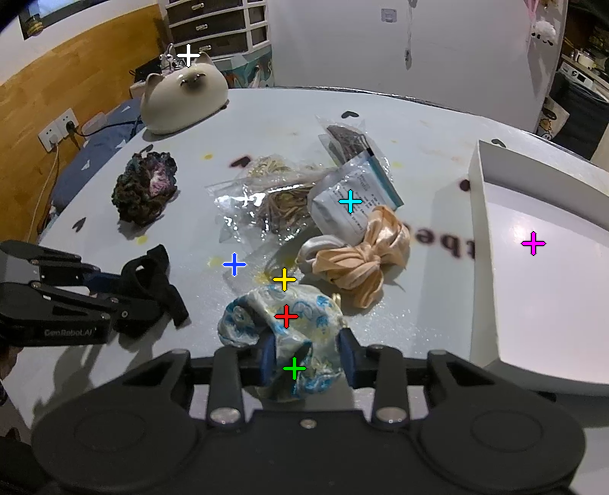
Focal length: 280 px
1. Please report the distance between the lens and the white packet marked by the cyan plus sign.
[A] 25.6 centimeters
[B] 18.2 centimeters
[A]
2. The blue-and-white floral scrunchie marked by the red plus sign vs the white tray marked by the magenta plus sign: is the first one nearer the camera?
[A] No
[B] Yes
[B]
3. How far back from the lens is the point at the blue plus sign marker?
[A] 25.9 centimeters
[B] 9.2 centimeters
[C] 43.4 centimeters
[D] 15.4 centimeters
[A]
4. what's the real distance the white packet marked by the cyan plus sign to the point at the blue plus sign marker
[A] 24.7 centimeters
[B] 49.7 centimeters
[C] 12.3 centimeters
[C]
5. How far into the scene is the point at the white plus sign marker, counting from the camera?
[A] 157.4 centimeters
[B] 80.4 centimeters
[B]
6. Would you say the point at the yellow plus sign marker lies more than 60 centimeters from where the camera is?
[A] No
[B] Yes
[A]
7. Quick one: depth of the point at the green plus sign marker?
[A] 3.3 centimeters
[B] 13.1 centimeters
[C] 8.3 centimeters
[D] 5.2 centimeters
[B]
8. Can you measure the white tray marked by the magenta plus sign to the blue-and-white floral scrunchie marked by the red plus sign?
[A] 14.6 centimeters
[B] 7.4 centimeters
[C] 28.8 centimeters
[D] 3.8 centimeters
[C]
